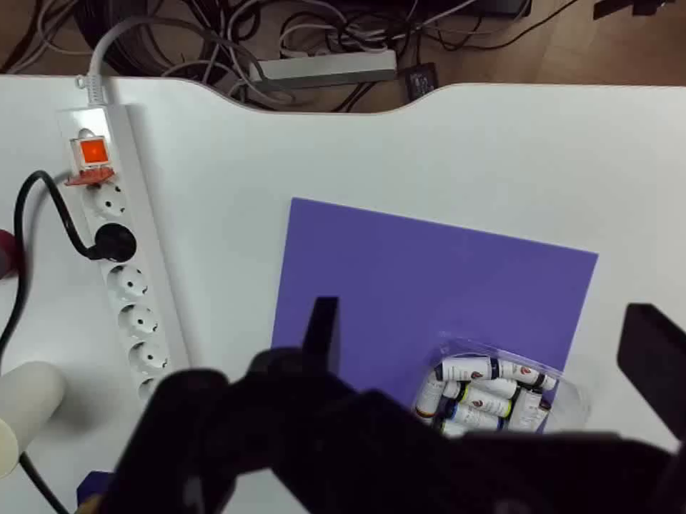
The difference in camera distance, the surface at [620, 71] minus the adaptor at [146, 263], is 634 millimetres.
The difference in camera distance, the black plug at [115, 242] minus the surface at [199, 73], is -721 millimetres.
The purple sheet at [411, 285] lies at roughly 556 millimetres from the camera.
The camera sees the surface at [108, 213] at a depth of 528 millimetres.
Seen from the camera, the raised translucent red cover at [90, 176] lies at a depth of 497 millimetres.
